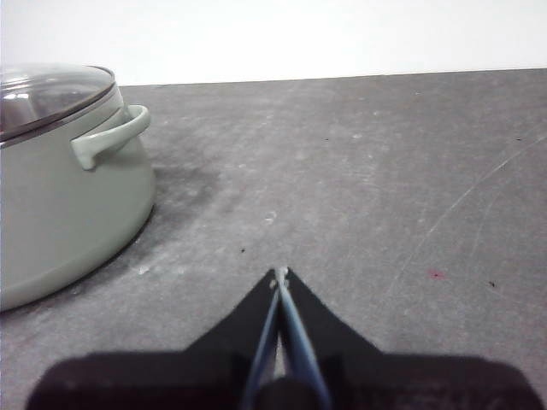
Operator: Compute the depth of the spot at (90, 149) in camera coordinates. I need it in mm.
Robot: approximately 279 millimeters
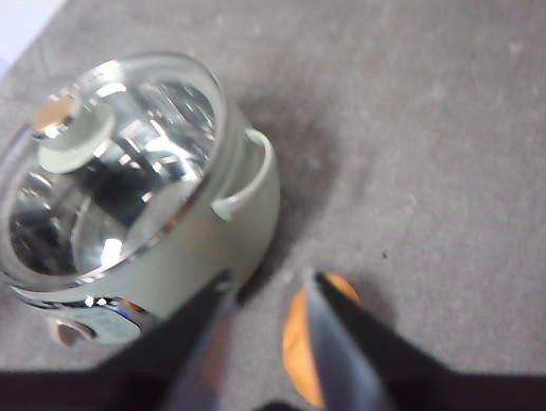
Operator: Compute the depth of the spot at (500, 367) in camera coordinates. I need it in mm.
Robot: approximately 334 millimeters
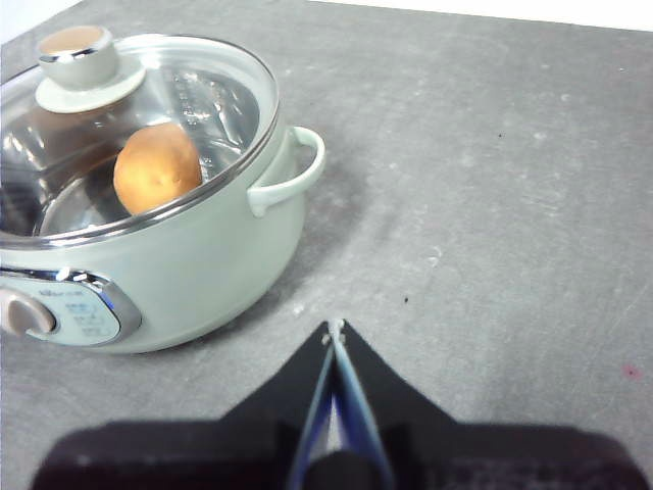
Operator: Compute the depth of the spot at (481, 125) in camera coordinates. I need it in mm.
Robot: approximately 510 millimeters
